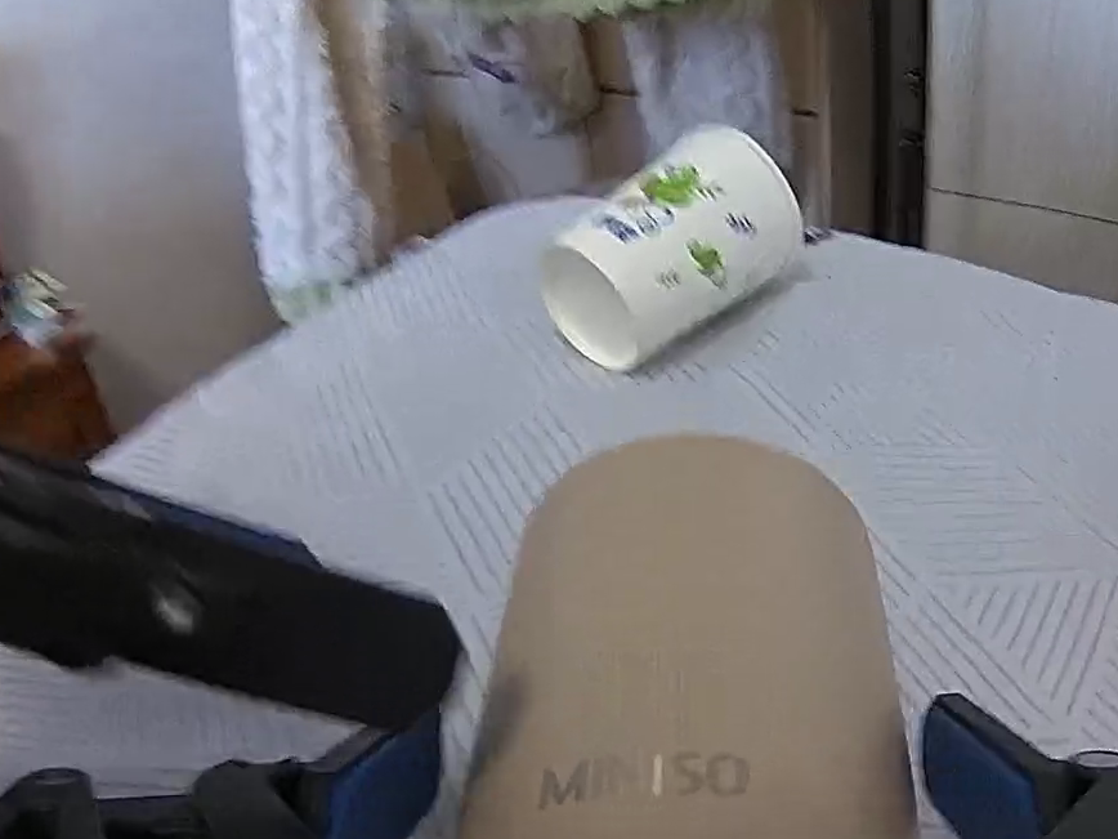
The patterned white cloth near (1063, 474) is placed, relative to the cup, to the right in this shot.
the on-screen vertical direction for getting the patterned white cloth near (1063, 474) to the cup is up
